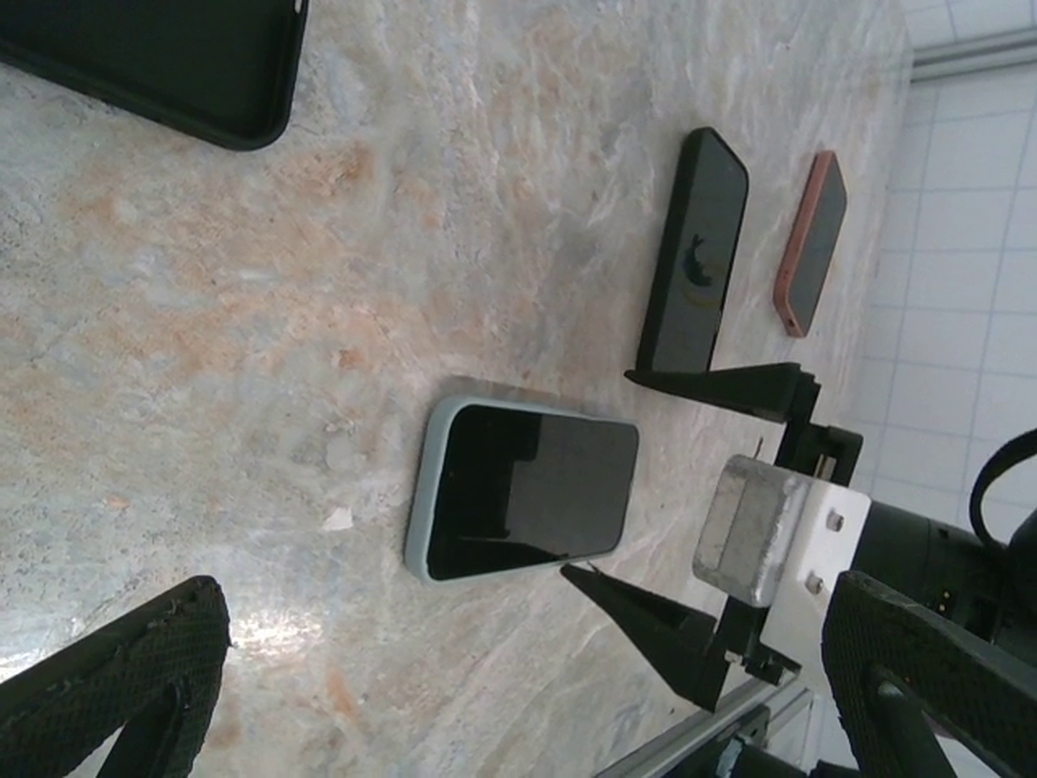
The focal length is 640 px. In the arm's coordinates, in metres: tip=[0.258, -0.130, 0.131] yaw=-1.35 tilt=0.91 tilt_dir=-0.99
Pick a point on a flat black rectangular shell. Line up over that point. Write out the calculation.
Flat black rectangular shell: pixel (161, 67)
Where the gripper would land: (177, 458)
Offset right in the picture ≈ 0.005 m (measured parallel to the ground, though from here the point appears left of the landing spot)
Offset up in the picture ≈ 0.100 m
Picture right, in the arm's axes = (cos(yaw), sin(yaw)) = (cos(-1.35), sin(-1.35)) = (0.219, -0.976)
Picture up, in the arm's axes = (-sin(yaw), cos(yaw)) = (0.976, 0.219)
Move = offset right × picture right + offset up × picture up = 0.005 × (0.219, -0.976) + 0.100 × (0.976, 0.219) = (0.099, 0.017) m
Goal = tip + move = (0.258, -0.130) + (0.099, 0.017) = (0.357, -0.113) m
Length of the move = √(0.099² + 0.017²) = 0.100 m
Lined up to begin with (within 0.02 m)? 0.100 ≥ 0.02, so no
